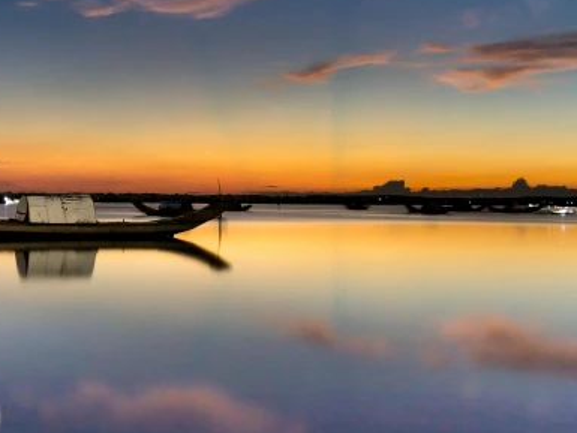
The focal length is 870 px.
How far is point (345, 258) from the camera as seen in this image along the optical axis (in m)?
39.1

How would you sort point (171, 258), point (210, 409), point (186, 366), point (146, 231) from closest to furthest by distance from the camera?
1. point (210, 409)
2. point (186, 366)
3. point (171, 258)
4. point (146, 231)

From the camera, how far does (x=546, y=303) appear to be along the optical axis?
24.5 metres

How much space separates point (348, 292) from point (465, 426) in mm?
14711

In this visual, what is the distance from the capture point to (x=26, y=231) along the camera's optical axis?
4080 centimetres

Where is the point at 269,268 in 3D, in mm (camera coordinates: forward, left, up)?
(33457, 775, -1981)

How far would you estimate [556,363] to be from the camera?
1570cm

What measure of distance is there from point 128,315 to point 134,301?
242cm

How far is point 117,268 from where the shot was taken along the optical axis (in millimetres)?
31259

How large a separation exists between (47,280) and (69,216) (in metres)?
15.6

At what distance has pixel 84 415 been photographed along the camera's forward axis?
35.7ft

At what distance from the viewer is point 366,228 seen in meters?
75.3

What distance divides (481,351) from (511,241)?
40.3 meters

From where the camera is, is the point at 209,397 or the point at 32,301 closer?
the point at 209,397

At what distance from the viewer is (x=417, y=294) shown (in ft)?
84.9

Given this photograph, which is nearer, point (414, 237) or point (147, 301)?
point (147, 301)

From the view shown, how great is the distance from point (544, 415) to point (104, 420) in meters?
5.64

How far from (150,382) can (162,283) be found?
45.8ft

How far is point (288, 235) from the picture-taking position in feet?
194

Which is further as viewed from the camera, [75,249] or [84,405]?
[75,249]

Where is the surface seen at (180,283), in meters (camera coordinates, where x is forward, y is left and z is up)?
(26.86, 3.33, -2.08)

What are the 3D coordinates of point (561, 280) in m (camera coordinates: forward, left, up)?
(30.96, -9.07, -2.12)

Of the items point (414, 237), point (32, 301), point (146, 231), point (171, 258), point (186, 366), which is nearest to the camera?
point (186, 366)
